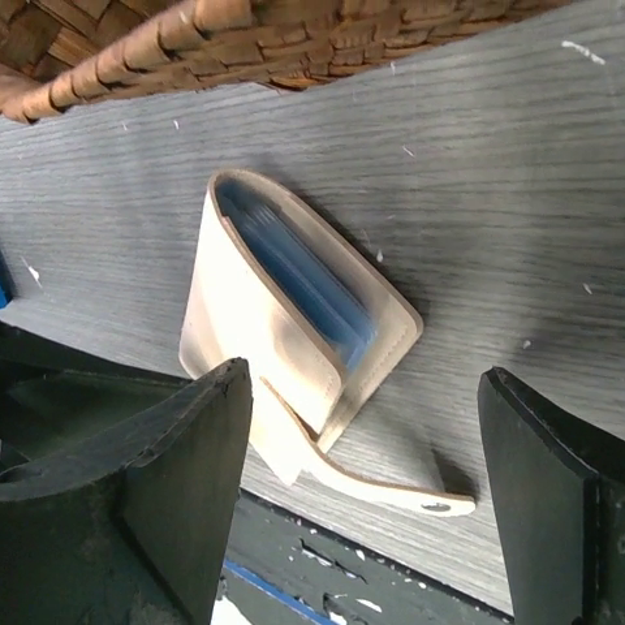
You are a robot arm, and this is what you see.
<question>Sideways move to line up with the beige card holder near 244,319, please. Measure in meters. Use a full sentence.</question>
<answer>The off-center distance of the beige card holder near 244,319 from the gripper centerline is 0.04 meters to the left.</answer>
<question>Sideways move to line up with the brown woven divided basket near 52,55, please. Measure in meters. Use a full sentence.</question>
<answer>The off-center distance of the brown woven divided basket near 52,55 from the gripper centerline is 0.06 meters to the left.</answer>
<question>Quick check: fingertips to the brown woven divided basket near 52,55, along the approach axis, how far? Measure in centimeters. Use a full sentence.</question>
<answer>The brown woven divided basket near 52,55 lies ahead of the gripper tips, along the gripper axis, by 3 centimeters.</answer>
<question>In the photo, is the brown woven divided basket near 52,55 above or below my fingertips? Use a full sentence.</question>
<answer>In the photo, the brown woven divided basket near 52,55 is above the fingertips.</answer>
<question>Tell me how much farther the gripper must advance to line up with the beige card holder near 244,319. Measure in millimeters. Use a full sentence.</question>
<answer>The axial distance from the jaws to the beige card holder near 244,319 is 26 millimeters.</answer>
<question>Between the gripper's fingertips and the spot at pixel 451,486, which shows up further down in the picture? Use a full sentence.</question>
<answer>In the picture, the spot at pixel 451,486 appears further down.</answer>
